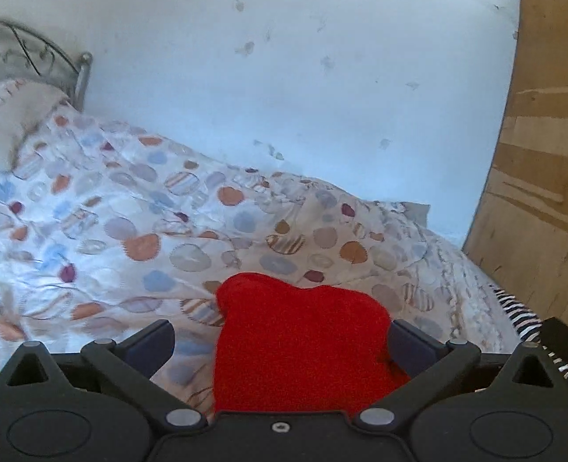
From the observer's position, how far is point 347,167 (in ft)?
5.185

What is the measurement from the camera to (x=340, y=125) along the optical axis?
1527 mm

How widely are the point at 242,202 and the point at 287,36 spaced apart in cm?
114.3

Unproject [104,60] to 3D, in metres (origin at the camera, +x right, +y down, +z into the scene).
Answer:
(-1.012, -0.977, 1.492)

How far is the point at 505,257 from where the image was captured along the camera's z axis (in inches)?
48.18

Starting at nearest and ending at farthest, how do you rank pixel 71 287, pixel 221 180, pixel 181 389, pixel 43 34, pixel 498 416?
pixel 498 416
pixel 181 389
pixel 71 287
pixel 221 180
pixel 43 34

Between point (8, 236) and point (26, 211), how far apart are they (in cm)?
8.4

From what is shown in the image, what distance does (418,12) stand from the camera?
51.83 inches

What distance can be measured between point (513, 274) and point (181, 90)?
1781 millimetres

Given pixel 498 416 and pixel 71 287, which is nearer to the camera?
pixel 498 416

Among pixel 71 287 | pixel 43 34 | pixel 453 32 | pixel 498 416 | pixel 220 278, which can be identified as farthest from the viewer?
pixel 453 32

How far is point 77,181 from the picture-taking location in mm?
605

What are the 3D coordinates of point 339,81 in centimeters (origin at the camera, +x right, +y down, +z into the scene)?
(26.8, -72.0, 146.8)

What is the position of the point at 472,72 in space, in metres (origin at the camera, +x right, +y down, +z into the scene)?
(0.983, -0.836, 1.374)

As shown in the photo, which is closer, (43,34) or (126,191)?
(126,191)

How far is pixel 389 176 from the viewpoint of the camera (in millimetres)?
1573

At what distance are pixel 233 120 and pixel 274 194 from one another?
937mm

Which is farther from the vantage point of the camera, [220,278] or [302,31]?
[302,31]

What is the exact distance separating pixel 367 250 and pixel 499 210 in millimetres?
1062

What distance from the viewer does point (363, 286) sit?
1.982 ft

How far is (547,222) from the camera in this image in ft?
3.225

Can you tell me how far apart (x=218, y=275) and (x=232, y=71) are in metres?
1.290

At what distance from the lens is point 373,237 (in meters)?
0.782
